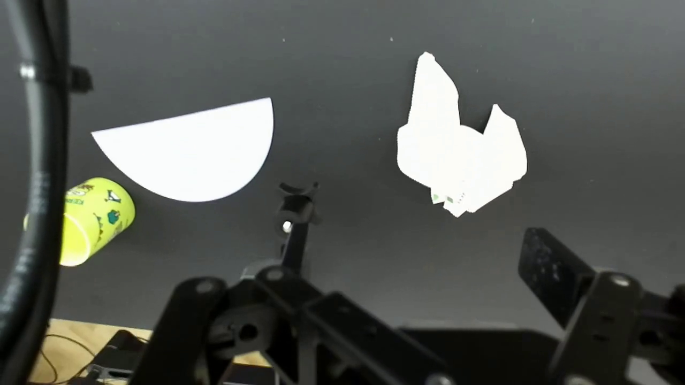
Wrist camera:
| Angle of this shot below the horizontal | 64 deg |
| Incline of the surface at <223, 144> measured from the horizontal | 0 deg |
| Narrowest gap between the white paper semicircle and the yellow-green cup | 18 mm |
